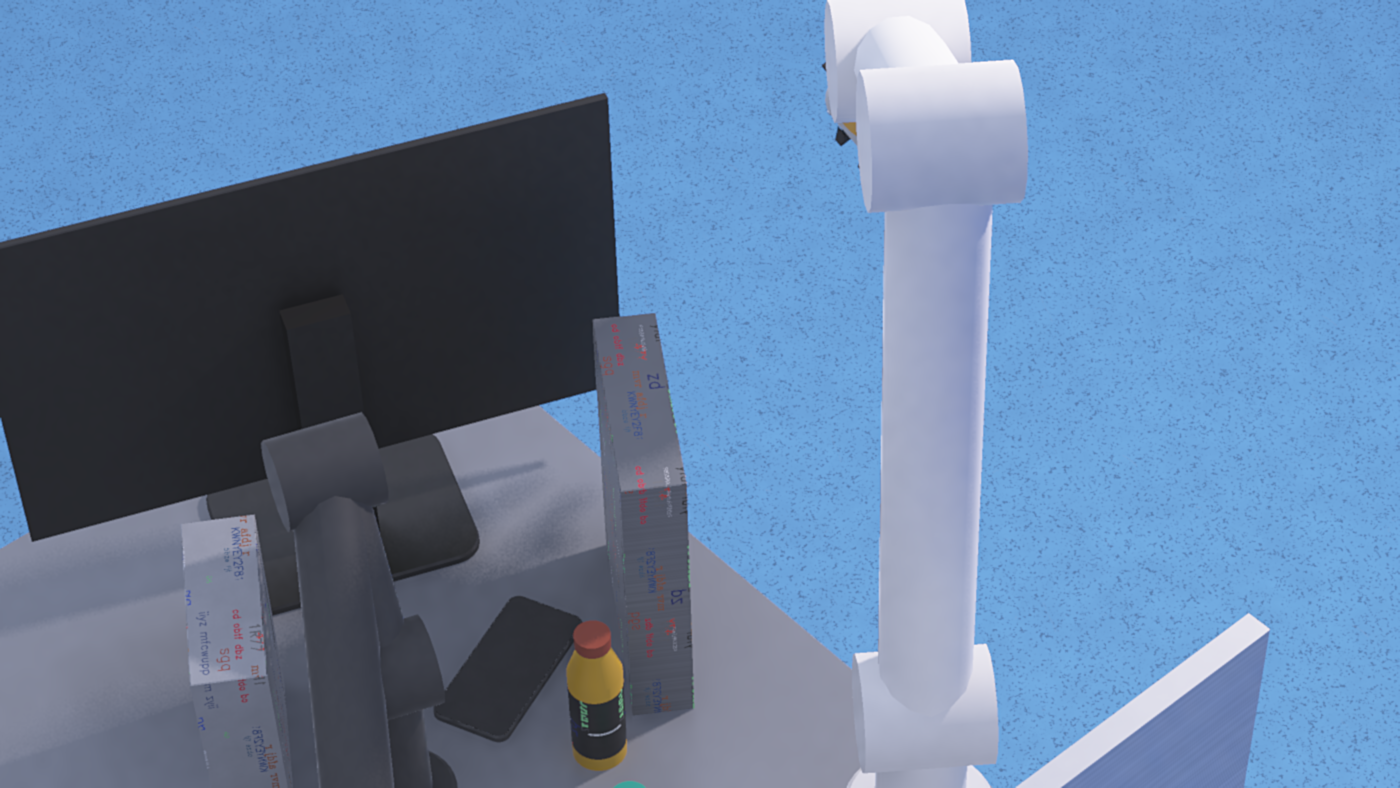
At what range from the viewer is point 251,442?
273.8 cm

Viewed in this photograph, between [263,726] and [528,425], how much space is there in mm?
534

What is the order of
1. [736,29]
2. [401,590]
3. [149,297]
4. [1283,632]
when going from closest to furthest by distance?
[149,297], [401,590], [1283,632], [736,29]

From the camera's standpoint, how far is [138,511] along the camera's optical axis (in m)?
2.746

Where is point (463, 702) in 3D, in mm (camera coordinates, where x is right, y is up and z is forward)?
(-201, -262, 2693)

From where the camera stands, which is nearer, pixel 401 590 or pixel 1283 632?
pixel 401 590

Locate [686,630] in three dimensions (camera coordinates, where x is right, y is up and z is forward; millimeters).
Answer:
(-11, -196, 2620)

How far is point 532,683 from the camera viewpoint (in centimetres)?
270.6

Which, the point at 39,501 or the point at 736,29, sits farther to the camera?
the point at 736,29

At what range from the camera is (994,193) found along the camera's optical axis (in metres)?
2.106

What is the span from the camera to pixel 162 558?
2827mm

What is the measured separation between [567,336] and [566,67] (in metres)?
1.888

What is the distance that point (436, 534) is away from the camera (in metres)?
2.828

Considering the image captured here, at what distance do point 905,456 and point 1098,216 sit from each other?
2155 mm

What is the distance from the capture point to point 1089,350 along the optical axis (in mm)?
4186

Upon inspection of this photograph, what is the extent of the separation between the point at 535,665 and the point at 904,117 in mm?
812

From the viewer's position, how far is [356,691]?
2.428 m
